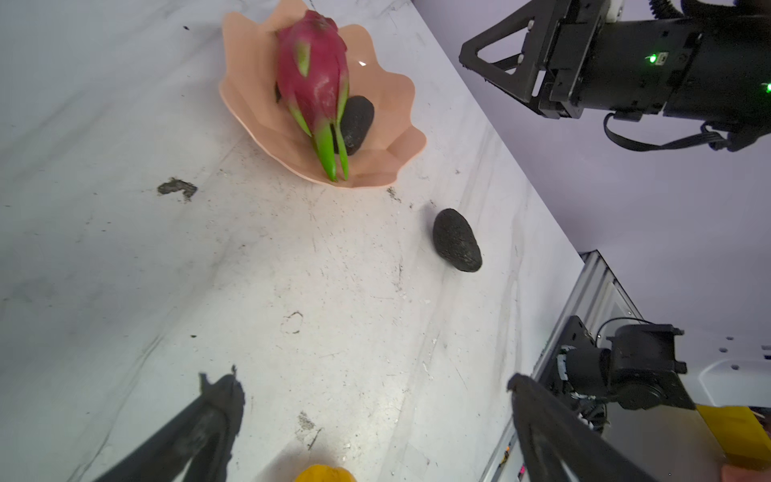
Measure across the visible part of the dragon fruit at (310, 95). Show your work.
Physical size ≈ 7.4 cm
Opposite edges: (281, 95), (347, 95)
Size in the image = 347 - 281 = 66 px
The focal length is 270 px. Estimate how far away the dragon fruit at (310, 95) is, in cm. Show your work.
Depth = focal length · physical size / size in the image = 270 · 7.4 / 66 = 30.3 cm
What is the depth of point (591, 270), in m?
0.575
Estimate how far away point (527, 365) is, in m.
0.405
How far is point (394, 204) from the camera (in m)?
0.387
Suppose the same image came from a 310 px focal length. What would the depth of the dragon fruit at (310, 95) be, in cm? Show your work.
Depth = focal length · physical size / size in the image = 310 · 7.4 / 66 = 34.8 cm
